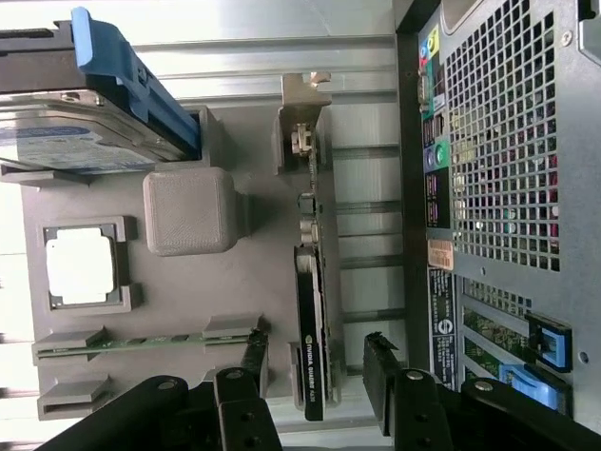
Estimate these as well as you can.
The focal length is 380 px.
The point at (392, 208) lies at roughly 27 cm from the camera.
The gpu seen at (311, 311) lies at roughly 19 cm from the camera.
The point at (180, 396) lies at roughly 9 cm from the camera.
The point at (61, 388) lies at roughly 25 cm from the camera.
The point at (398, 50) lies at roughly 25 cm from the camera.
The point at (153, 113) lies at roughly 15 cm from the camera.
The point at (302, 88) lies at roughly 14 cm from the camera.
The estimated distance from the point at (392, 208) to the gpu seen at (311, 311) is 12 cm.
